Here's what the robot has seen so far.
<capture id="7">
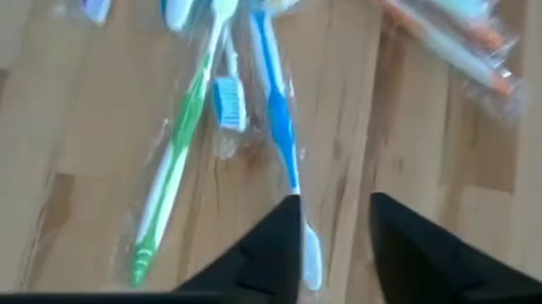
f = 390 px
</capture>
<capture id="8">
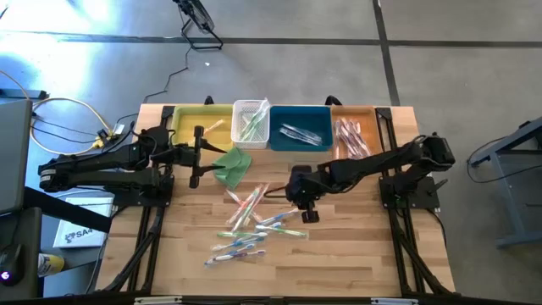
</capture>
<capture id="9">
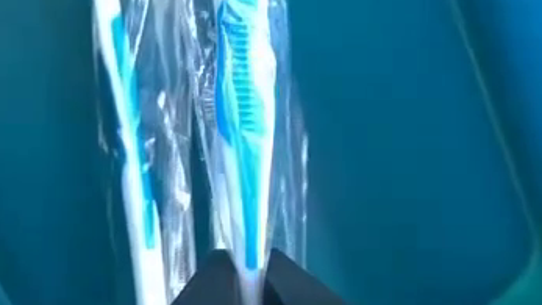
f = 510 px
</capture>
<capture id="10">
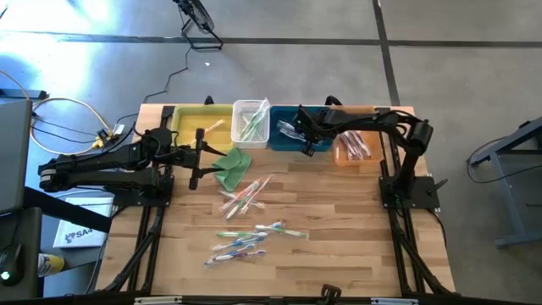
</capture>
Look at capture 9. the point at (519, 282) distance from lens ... 0.188 m.
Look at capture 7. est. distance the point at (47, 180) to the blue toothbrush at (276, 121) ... 0.137 m.
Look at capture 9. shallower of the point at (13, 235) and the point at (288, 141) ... The point at (13, 235).
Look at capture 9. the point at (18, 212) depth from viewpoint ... 0.124 m.
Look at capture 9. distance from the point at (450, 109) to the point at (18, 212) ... 0.139 m.
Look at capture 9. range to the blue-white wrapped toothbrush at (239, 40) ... 0.109 m.
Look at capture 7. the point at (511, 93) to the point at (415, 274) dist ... 0.193 m.
